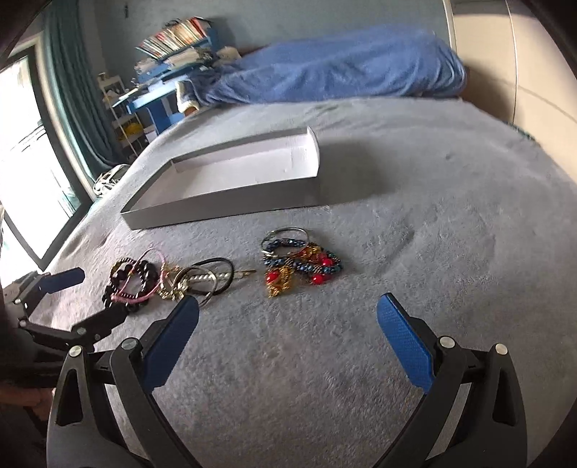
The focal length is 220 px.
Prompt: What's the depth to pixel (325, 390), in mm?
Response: 110mm

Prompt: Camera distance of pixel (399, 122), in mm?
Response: 434mm

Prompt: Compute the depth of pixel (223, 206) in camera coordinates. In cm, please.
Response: 25.0cm

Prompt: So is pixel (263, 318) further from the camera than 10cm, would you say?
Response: Yep

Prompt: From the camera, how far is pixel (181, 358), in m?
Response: 0.139m

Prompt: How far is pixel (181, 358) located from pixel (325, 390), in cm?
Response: 10.8cm

